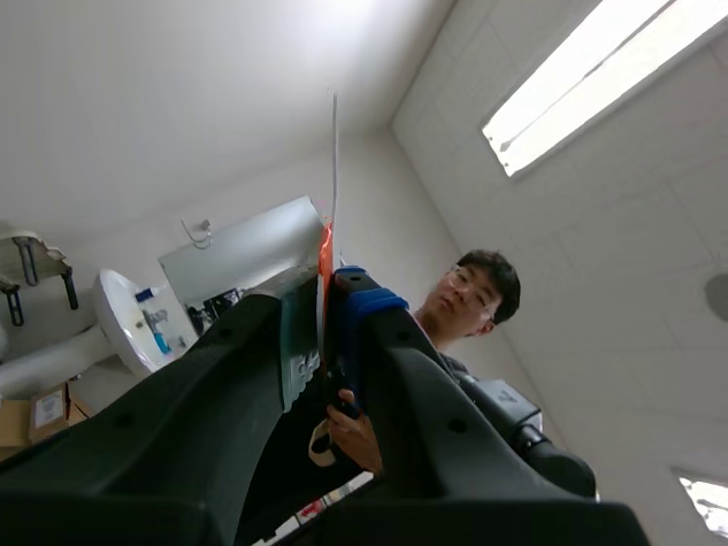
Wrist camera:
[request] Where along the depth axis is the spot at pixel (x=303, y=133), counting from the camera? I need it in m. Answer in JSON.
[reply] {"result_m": 2.22}
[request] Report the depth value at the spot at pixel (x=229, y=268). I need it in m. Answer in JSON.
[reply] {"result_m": 2.61}
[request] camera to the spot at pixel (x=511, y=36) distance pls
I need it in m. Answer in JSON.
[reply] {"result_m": 1.56}
